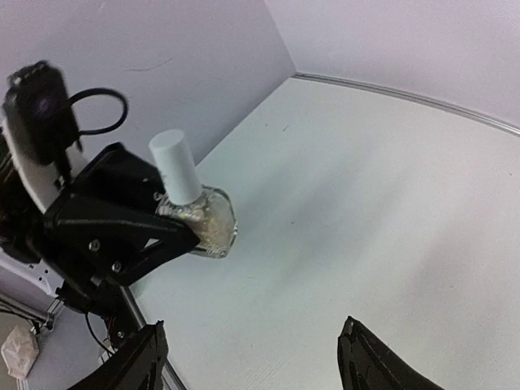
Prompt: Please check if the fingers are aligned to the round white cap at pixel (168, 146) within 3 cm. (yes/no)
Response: no

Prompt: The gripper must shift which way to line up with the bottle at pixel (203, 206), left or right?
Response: left

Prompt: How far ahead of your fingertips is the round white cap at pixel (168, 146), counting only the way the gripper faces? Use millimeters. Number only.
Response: 42

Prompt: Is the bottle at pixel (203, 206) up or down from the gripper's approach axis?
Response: up

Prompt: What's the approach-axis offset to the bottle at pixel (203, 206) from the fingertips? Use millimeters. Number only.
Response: 48

